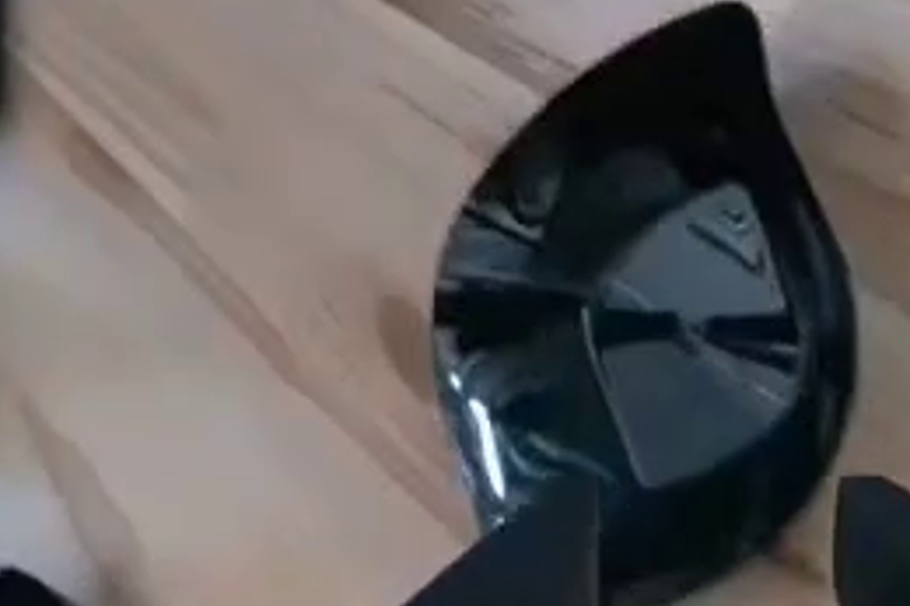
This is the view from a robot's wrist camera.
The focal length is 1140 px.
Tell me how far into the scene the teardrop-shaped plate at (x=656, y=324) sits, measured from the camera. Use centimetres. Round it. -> 18 cm or so.
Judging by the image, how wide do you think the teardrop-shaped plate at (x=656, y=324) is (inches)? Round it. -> I'd estimate 3 in.
